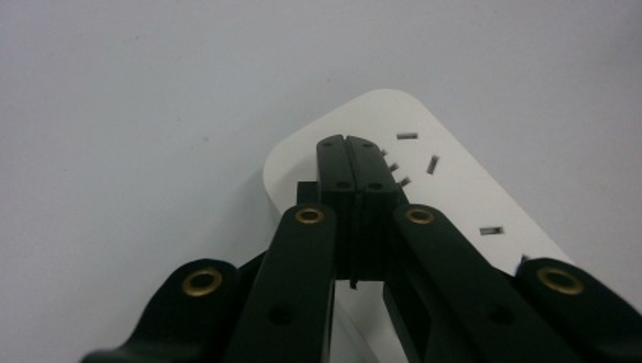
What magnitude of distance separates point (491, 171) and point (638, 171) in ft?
0.224

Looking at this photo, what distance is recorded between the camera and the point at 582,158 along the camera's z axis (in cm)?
15.4

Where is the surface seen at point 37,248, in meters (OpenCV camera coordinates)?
(-0.118, 0.028, 0.136)

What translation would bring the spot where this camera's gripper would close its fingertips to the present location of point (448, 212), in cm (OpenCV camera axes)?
(3.9, 1.5, 0.3)

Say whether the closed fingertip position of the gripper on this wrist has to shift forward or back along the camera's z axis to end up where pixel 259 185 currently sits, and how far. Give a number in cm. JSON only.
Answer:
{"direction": "forward", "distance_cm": 4.0}

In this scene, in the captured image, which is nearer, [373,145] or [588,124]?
[373,145]

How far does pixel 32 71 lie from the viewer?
6.82 inches

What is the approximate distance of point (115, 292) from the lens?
0.129 meters

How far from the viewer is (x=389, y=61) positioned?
17.7 cm

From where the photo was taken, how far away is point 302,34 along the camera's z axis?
7.25 inches

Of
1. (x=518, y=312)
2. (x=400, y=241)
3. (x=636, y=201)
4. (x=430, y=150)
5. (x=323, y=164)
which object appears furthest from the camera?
(x=636, y=201)

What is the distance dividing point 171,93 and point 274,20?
2.83 inches

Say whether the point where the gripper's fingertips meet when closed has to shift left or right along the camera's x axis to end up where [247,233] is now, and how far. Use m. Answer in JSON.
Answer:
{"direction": "left", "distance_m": 0.036}

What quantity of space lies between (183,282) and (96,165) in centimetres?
12.3

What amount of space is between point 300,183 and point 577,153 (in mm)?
141

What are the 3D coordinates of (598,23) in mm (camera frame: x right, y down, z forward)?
(160, -92, 189)

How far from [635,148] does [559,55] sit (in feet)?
0.203

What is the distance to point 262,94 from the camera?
16.7 cm

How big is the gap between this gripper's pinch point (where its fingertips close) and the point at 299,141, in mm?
21

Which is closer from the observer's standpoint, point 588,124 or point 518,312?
point 518,312

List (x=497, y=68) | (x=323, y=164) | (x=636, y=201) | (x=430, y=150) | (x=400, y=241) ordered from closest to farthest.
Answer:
(x=400, y=241), (x=323, y=164), (x=430, y=150), (x=636, y=201), (x=497, y=68)

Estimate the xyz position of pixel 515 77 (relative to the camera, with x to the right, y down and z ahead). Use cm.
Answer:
(10.3, -5.5, 17.3)

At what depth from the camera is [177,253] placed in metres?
0.135

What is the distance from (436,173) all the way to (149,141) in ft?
0.428

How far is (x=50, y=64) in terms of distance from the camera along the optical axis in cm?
17.5

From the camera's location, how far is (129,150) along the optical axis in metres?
0.154

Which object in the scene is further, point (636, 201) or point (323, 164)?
point (636, 201)
